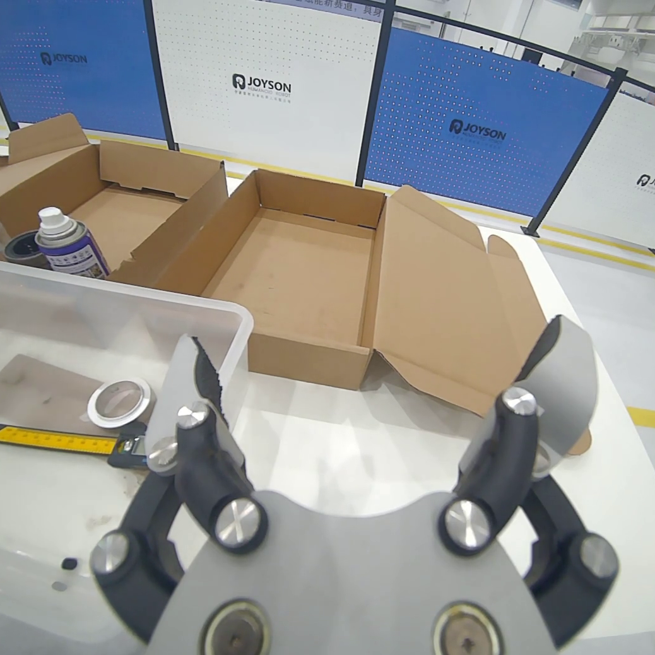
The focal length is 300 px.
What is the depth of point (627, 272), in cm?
224.1
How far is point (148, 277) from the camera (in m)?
0.34
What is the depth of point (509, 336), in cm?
39.0
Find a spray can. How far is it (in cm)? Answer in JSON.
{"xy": [69, 246], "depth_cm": 25.7}
